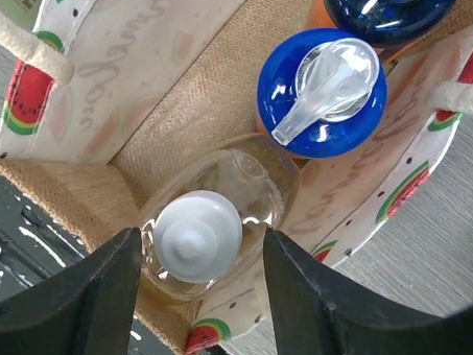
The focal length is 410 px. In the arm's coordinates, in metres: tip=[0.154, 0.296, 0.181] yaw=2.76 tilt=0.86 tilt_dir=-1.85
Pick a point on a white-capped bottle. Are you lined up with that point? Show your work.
White-capped bottle: at (189, 237)
Going straight down, the gripper lands at: (201, 238)
Error right in the picture ≈ -0.001 m
Error up in the picture ≈ 0.004 m
Picture right, in the arm's axes = (cos(yaw), sin(yaw)) = (cos(2.76), sin(2.76)) = (-0.928, 0.372)
Picture up, in the arm's axes = (-sin(yaw), cos(yaw)) = (-0.372, -0.928)
Move = error right × picture right + error up × picture up = -0.001 × (-0.928, 0.372) + 0.004 × (-0.372, -0.928) = (-0.001, -0.004) m
New position = tip + move = (0.154, 0.296) + (-0.001, -0.004) = (0.153, 0.292) m
Distance to move = √((-0.001)² + (-0.004)²) = 0.004 m
Lined up (within 0.02 m)? 0.004 < 0.02, so yes
